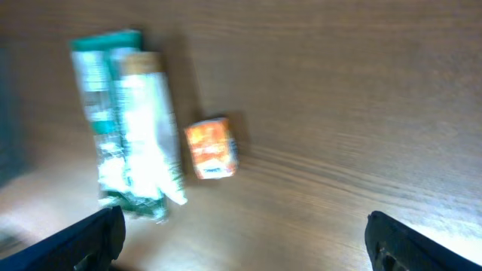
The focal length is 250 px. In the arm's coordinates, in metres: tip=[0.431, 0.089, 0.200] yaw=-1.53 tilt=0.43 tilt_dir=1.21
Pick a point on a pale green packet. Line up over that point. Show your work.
Pale green packet: at (101, 51)
Where the gripper would land: (311, 120)
Offset right in the image: about -0.333 m
Offset up in the image: about 0.086 m
Image right, in the arm's axes = (cos(yaw), sin(yaw)) = (cos(-1.53), sin(-1.53)) = (0.041, -0.999)
Image up, in the arm's axes = (-sin(yaw), cos(yaw)) = (0.999, 0.041)
Move = offset right * image right + offset up * image up = -0.333 * (0.041, -0.999) + 0.086 * (0.999, 0.041) = (0.072, 0.336) m
Goal = tip + move = (0.431, 0.089) + (0.072, 0.336) = (0.503, 0.425) m
Distance to move = sqrt(0.072^2 + 0.336^2) = 0.344 m
Lined up to begin with (within 0.02 m)? 0.344 >= 0.02, so no
